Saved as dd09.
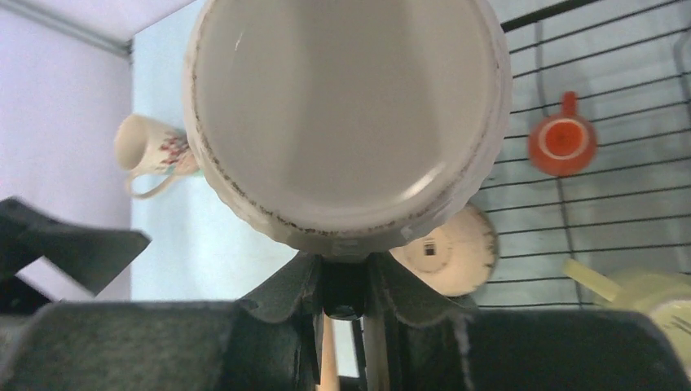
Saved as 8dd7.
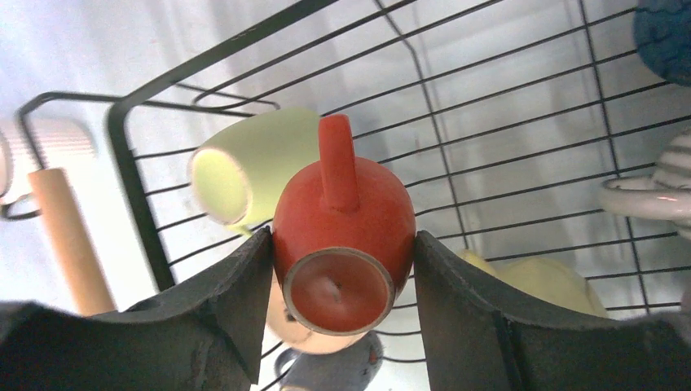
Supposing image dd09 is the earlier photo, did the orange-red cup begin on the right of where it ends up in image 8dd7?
yes
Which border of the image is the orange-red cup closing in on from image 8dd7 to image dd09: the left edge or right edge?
right edge
